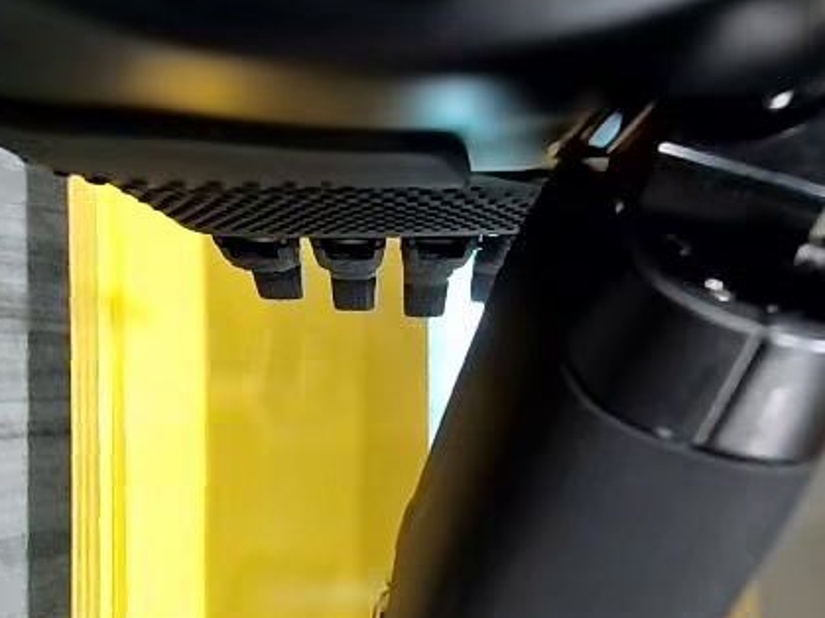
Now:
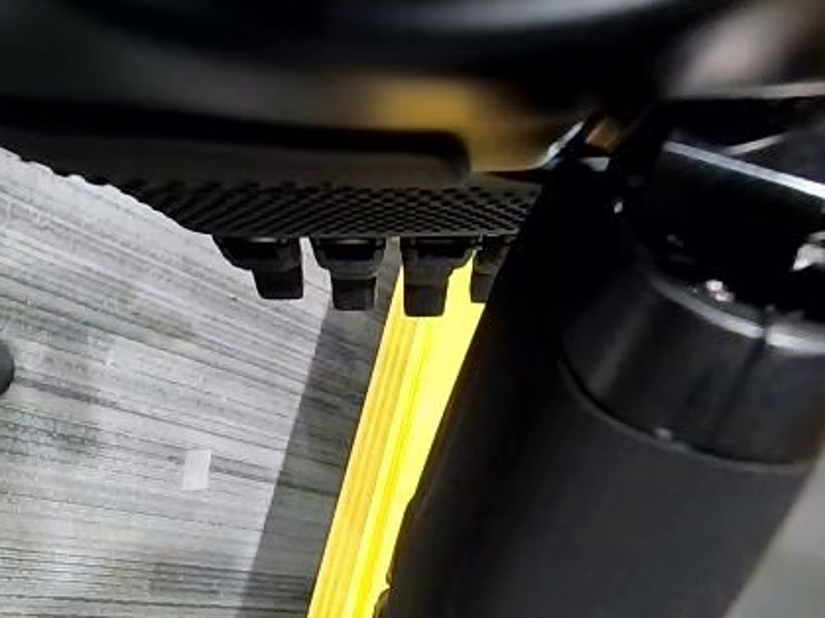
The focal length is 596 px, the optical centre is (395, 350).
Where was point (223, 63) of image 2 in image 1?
on the gripper
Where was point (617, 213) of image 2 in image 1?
on the gripper
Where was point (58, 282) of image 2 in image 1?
out of view
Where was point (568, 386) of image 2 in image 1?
on the gripper
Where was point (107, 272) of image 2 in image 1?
out of view
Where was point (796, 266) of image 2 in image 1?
on the gripper
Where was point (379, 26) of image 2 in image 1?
on the gripper
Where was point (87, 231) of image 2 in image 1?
out of view
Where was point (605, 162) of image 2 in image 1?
on the gripper
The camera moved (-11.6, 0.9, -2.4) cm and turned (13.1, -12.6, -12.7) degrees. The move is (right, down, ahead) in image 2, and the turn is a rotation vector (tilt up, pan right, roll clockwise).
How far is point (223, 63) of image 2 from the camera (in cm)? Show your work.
Same point in image 1: it moves with the camera, so can't triangulate
Estimated depth ≈ 5.1 cm
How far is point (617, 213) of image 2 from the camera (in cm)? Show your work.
Same point in image 1: it moves with the camera, so can't triangulate
Estimated depth ≈ 6.2 cm
